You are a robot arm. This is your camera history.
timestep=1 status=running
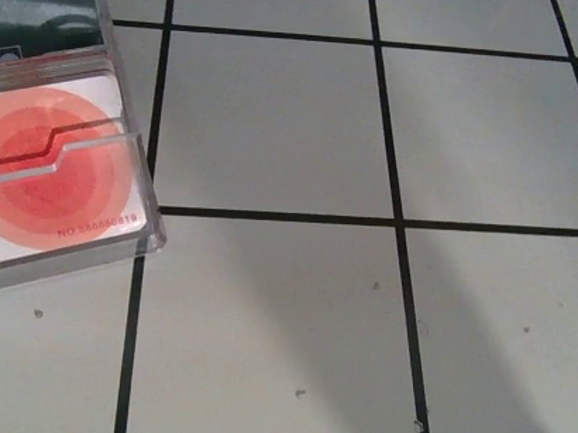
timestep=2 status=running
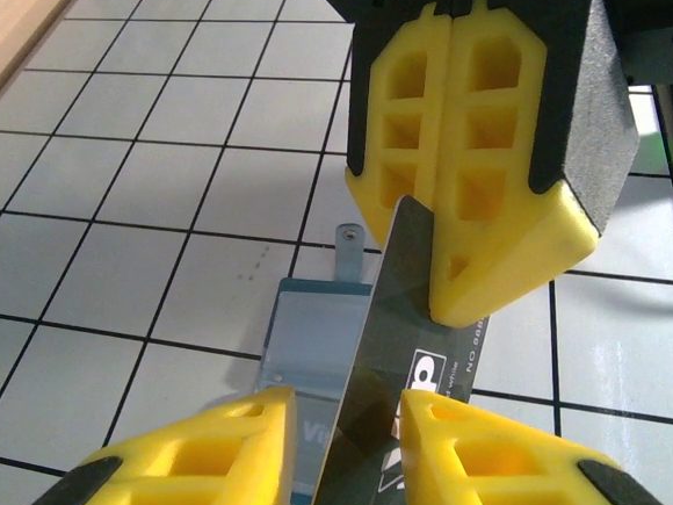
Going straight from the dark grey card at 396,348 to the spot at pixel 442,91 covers 2.1 inches.
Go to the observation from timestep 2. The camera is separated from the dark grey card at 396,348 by 3.6 inches.
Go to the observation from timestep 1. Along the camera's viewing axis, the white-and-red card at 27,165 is 6.8 inches out.
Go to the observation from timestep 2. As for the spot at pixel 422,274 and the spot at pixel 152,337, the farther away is the spot at pixel 152,337.
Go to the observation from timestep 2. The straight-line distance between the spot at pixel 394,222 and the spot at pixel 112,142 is 18.4 inches.
